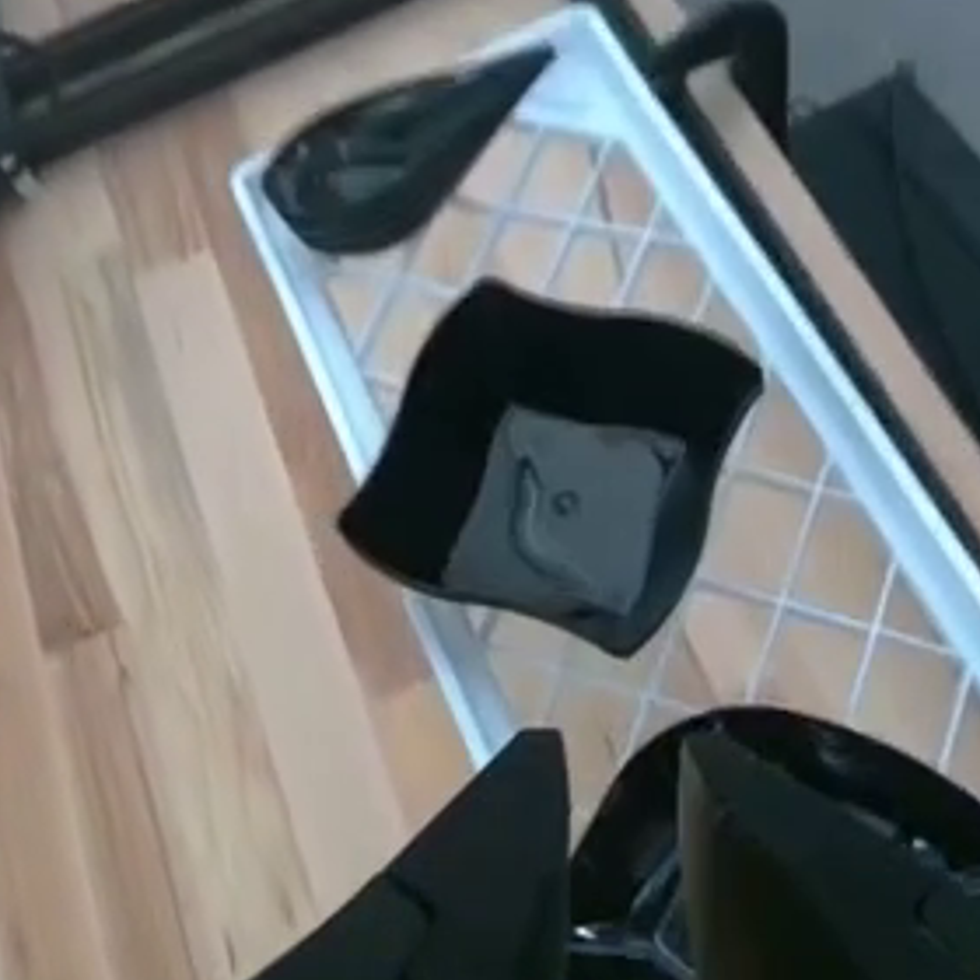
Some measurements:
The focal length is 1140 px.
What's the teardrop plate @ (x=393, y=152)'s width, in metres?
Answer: approximately 0.041 metres
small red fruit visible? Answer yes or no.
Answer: no
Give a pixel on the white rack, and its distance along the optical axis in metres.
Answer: (x=866, y=614), 0.308 metres
